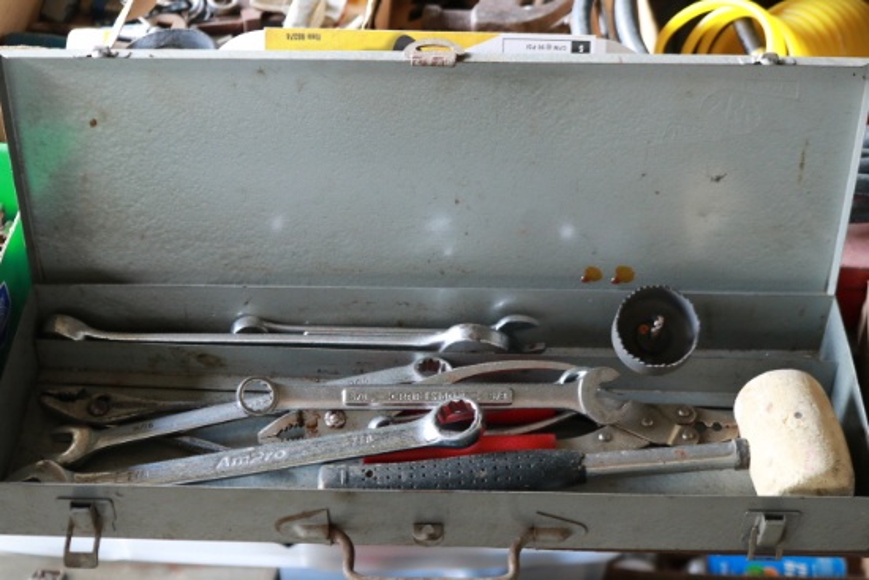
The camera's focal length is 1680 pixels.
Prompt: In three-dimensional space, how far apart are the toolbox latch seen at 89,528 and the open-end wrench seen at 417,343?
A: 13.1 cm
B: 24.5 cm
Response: B

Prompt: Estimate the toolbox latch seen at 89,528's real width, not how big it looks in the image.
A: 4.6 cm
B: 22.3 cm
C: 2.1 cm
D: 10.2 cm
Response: C

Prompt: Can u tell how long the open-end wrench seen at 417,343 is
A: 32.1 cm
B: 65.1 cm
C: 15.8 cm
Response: A

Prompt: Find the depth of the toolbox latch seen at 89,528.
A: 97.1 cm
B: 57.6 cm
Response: A

